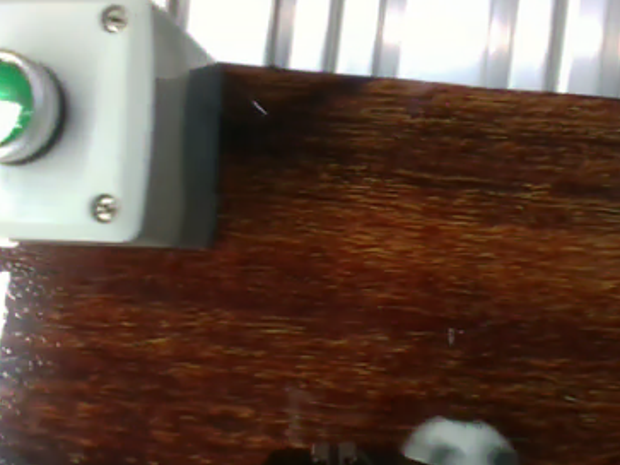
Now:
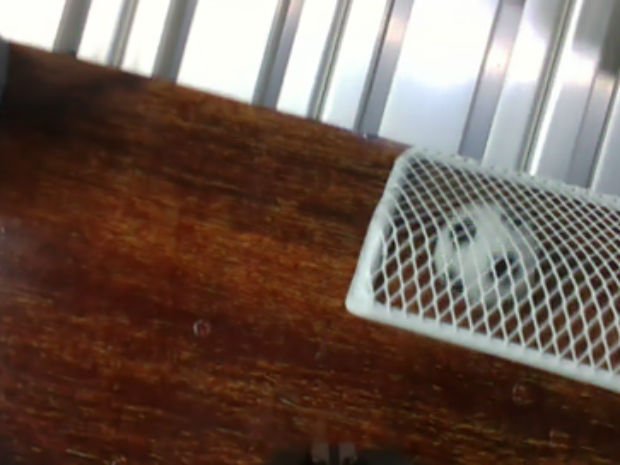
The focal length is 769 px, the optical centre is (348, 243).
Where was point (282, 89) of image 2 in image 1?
[511, 69]
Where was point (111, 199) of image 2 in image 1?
[349, 211]
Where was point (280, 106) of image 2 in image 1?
[513, 86]
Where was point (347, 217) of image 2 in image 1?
[607, 192]
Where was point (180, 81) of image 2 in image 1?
[401, 77]
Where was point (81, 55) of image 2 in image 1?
[291, 67]
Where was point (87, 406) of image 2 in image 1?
[358, 431]
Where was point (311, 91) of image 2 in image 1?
[543, 66]
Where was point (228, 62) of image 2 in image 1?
[448, 50]
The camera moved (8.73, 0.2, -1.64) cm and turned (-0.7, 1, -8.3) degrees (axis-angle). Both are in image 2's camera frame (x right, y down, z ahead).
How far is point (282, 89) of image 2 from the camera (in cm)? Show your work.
Match in image 1: (511, 69)
Lens distortion: small
Without the rotation = (511, 69) rotated by (0.7, -1, 8.3) degrees = (522, 84)
Disparity in x = 522 - 282 = 240 px
Pixels from centre = 522 - 348 = 174 px
Depth = (focal length * move right - pixels from centre * move ahead) / disparity = (769 * 8.73 - 174 * (-1.64)) / 240 = (6713.37 - (-285.36)) / 240 = 6998.73 / 240 = 29.2 cm
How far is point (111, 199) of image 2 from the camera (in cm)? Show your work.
Match in image 1: (349, 211)
Lens distortion: small
Without the rotation = (349, 211) rotated by (0.7, -1, 8.3) degrees = (341, 201)
Disparity in x = 341 - 111 = 230 px
Pixels from centre = 341 - 348 = -7 px
Depth = (focal length * move right - pixels from centre * move ahead) / disparity = (769 * 8.73 - (-7) * (-1.64)) / 230 = (6713.37 - 11.48) / 230 = 6701.89 / 230 = 29.1 cm
